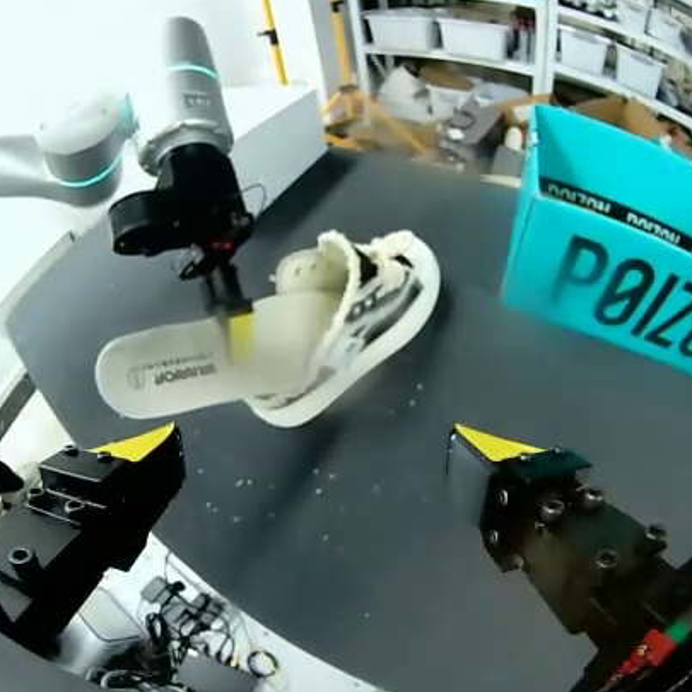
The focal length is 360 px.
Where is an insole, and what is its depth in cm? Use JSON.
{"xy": [170, 369], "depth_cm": 25.1}
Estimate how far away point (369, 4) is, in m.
2.111
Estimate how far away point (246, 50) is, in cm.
174.2
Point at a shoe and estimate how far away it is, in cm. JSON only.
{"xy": [387, 281], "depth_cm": 33.5}
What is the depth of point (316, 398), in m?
0.329
